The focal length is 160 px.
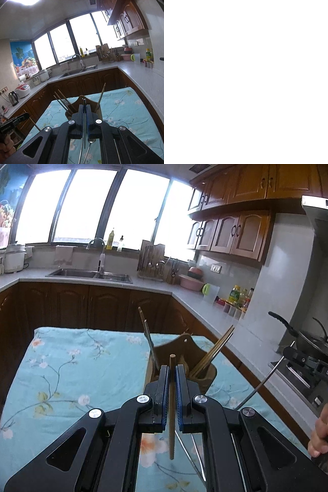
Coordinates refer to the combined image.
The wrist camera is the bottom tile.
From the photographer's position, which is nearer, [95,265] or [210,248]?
[210,248]

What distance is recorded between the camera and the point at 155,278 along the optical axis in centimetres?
161.4

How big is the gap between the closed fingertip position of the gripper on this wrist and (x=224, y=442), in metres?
0.09

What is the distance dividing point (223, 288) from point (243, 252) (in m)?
0.60

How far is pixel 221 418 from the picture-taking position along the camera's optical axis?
6.0 cm

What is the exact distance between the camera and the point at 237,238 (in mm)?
931

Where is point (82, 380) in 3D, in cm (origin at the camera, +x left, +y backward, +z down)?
(21.6, -35.4, 13.7)

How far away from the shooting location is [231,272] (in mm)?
1377

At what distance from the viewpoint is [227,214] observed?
1014 mm

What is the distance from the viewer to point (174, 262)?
1.60 m

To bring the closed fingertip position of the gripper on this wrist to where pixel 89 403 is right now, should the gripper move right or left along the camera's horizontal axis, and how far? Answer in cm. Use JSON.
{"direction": "left", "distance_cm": 18.1}

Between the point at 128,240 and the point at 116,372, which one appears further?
the point at 128,240

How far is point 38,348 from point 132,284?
0.98 meters

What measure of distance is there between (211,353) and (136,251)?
1608mm

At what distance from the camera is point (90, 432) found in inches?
1.92

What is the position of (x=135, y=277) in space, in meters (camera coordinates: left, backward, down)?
(0.313, -1.622, -0.554)

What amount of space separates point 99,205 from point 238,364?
206.0cm

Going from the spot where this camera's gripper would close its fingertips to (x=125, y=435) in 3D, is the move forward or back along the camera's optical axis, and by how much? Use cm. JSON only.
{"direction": "back", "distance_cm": 8.0}

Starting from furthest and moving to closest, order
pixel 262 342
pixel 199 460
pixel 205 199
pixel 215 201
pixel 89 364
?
pixel 205 199 > pixel 215 201 > pixel 262 342 > pixel 89 364 > pixel 199 460

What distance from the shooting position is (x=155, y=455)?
23.0 centimetres

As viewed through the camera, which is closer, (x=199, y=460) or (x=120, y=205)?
(x=199, y=460)

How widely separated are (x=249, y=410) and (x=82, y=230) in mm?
2046

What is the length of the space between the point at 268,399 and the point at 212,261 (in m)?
1.63

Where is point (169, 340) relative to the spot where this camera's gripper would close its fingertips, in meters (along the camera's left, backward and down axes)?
(-0.016, -0.523, 0.014)

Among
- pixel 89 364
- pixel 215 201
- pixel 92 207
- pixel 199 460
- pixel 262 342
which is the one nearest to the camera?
pixel 199 460

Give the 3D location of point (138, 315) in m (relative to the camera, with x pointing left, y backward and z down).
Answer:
(0.224, -1.348, -0.105)

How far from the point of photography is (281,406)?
14.66 inches
